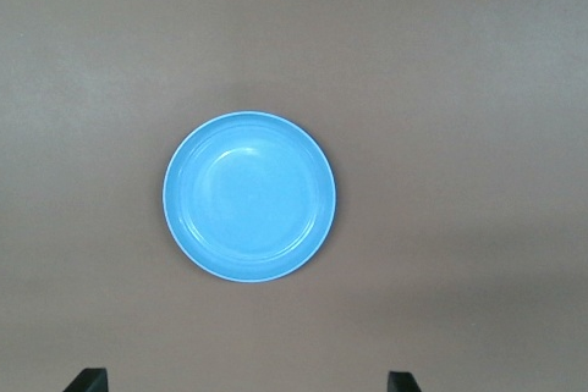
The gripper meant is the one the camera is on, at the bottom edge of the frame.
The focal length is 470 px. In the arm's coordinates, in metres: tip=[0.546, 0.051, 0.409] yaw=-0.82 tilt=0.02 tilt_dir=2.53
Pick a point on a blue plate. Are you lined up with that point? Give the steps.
Blue plate: pixel (248, 187)
Where the gripper would land: (277, 217)
Gap right in the picture: about -0.034 m
Gap up in the picture: about 0.037 m
Picture right, in the arm's axes = (cos(yaw), sin(yaw)) = (cos(-0.82), sin(-0.82)) = (0.682, -0.731)
Picture up, in the arm's axes = (-sin(yaw), cos(yaw)) = (0.731, 0.682)
Move = gap right * picture right + gap up * picture up = -0.034 * (0.682, -0.731) + 0.037 * (0.731, 0.682) = (0.004, 0.050) m
Target = tip + move = (0.546, 0.051) + (0.004, 0.050) = (0.550, 0.101) m
Length of the move = sqrt(0.004^2 + 0.050^2) = 0.050 m
Lined up (within 0.02 m)? 0.050 >= 0.02, so no
